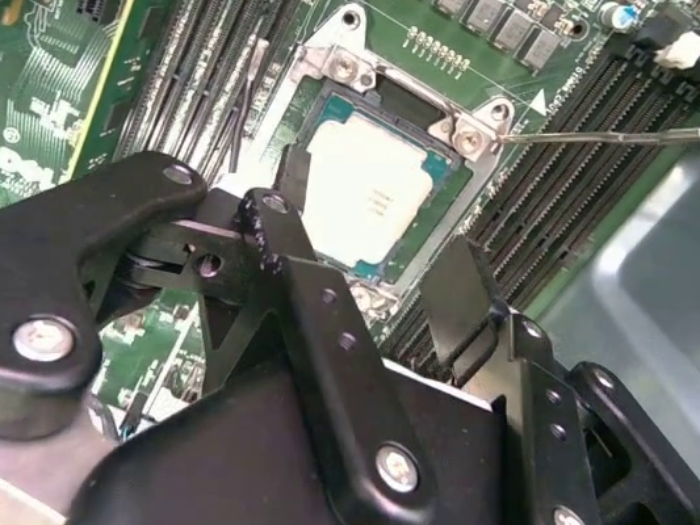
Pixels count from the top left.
Range to the point at 549,253?
about 19.4 centimeters
Range to the point at 134,37?
about 13.6 centimeters
Range to the point at 522,486?
about 7.3 centimeters
Range to the point at 13,240?
about 6.9 centimeters
Range to the point at 571,334?
about 19.1 centimeters
Range to the point at 531,277?
about 19.9 centimeters
What's the depth to the point at 683,252?
about 16.6 centimeters
